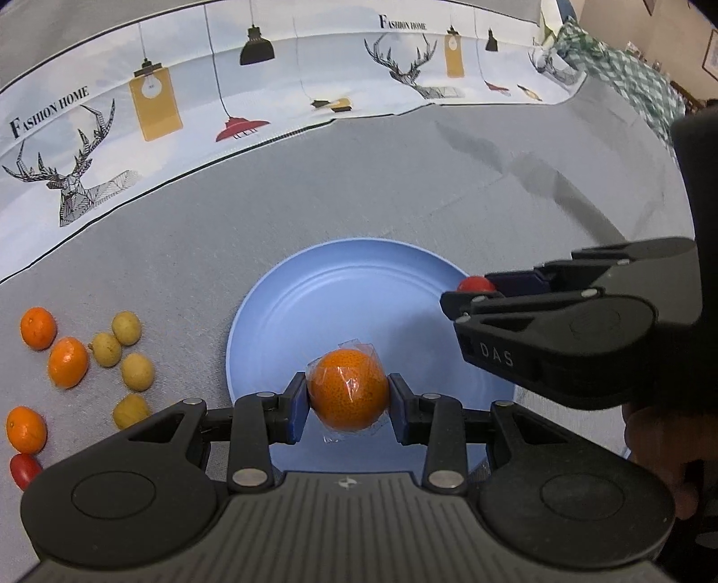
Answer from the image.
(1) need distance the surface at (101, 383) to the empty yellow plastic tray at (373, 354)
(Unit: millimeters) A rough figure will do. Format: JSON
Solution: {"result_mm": null}
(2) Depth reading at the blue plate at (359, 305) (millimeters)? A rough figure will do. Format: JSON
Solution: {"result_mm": 258}
